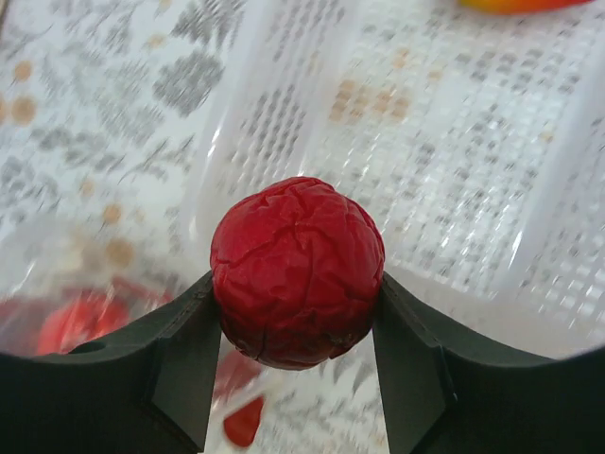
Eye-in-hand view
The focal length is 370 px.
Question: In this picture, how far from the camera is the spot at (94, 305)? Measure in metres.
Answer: 0.276 metres

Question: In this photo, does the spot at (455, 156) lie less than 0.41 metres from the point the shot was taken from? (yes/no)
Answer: yes

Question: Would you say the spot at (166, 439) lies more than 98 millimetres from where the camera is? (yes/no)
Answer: no

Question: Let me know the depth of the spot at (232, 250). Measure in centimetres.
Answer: 11.6 centimetres

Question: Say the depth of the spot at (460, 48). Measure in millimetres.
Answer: 290 millimetres

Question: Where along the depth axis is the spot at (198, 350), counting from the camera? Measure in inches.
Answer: 3.3 inches

